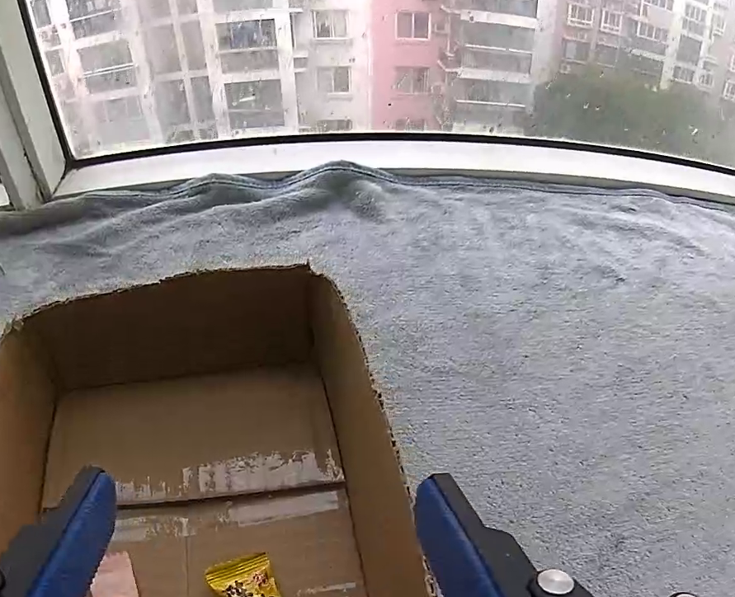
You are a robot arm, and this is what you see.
**Compare the depth of the blanket at 628,401 and the spot at 642,483. Which is farther?**
The farther one is the blanket at 628,401.

**So how far away from us is the spot at 161,109 in this picture? Answer in meters.**
Roughly 0.403 meters.

**Identify whichever of the open cardboard box at 175,320 and the spot at 451,338 lies farther from the camera.**
It would be the spot at 451,338.

